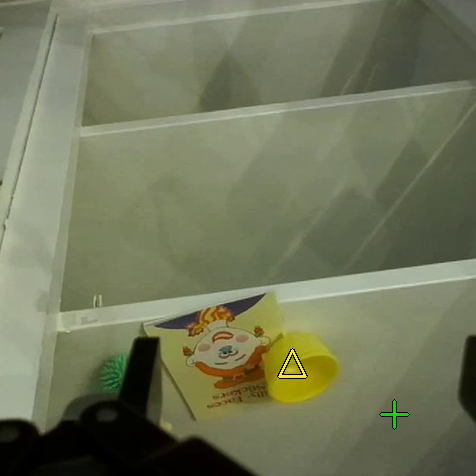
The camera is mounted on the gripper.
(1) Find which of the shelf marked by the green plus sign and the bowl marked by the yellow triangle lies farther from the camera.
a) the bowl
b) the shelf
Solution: b
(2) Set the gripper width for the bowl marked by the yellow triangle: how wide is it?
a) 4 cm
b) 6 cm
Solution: b
